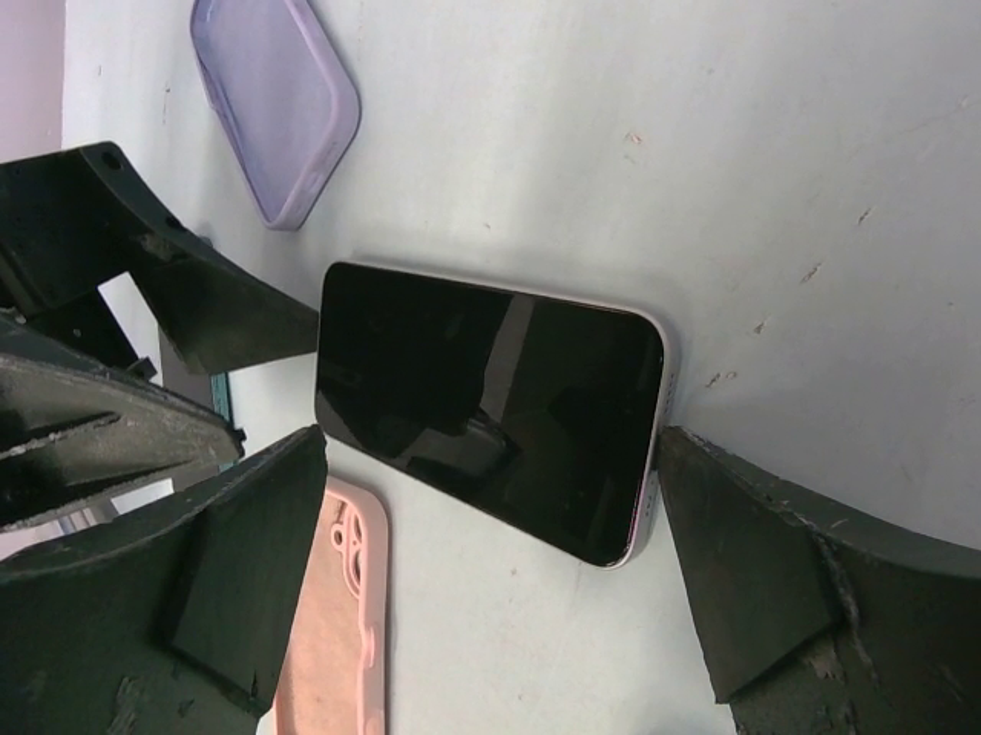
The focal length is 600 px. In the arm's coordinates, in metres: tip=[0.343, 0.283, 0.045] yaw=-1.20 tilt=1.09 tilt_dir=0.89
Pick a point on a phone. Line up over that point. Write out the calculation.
Phone: at (518, 401)
Spot straight below the gripper: (567, 429)
Gap right in the image ≈ -0.018 m
Gap up in the image ≈ 0.008 m
Image right, in the arm's axes = (cos(yaw), sin(yaw)) = (cos(-1.20), sin(-1.20)) = (0.362, -0.932)
Image up, in the arm's axes = (-sin(yaw), cos(yaw)) = (0.932, 0.362)
Move = gap right * image right + gap up * image up = -0.018 * (0.362, -0.932) + 0.008 * (0.932, 0.362) = (0.001, 0.020) m
Goal = tip + move = (0.343, 0.283) + (0.001, 0.020) = (0.344, 0.303) m
Distance to move = sqrt(0.001^2 + 0.020^2) = 0.02002 m
Lined up to begin with (within 0.02 m)? 0.02002 >= 0.02, so no
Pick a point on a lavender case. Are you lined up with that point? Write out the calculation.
Lavender case: at (278, 83)
Spot straight below the gripper: (567, 429)
Gap right in the image ≈ -0.148 m
Gap up in the image ≈ 0.144 m
Image right, in the arm's axes = (cos(yaw), sin(yaw)) = (cos(-1.20), sin(-1.20)) = (0.362, -0.932)
Image up, in the arm's axes = (-sin(yaw), cos(yaw)) = (0.932, 0.362)
Move = gap right * image right + gap up * image up = -0.148 * (0.362, -0.932) + 0.144 * (0.932, 0.362) = (0.081, 0.190) m
Goal = tip + move = (0.343, 0.283) + (0.081, 0.190) = (0.424, 0.473) m
Distance to move = sqrt(0.081^2 + 0.190^2) = 0.207 m
Lined up (within 0.02 m)? 0.207 >= 0.02, so no
